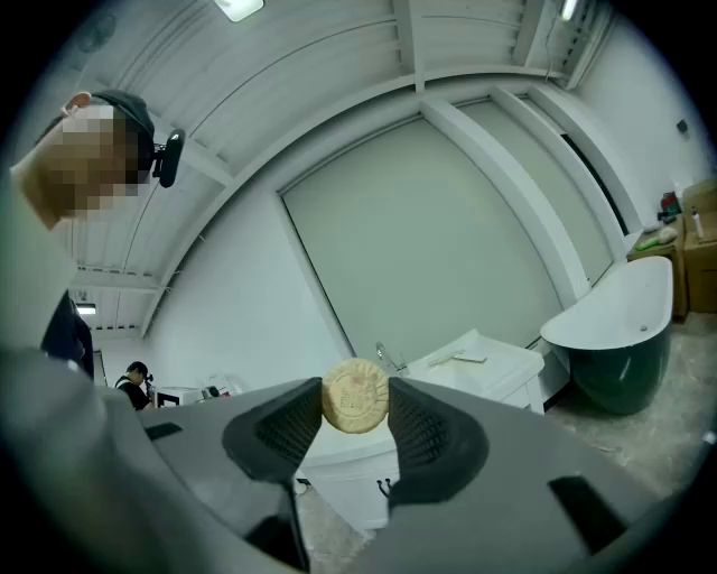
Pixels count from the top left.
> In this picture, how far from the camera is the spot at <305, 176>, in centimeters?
About 133.8cm.
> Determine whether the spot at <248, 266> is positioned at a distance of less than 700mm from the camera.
No.
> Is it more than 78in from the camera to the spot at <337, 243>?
No.
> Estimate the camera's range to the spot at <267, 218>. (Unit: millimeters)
About 1186mm.
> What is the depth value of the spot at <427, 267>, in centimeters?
About 105.9cm.
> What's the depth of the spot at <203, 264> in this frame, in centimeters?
About 134.8cm.
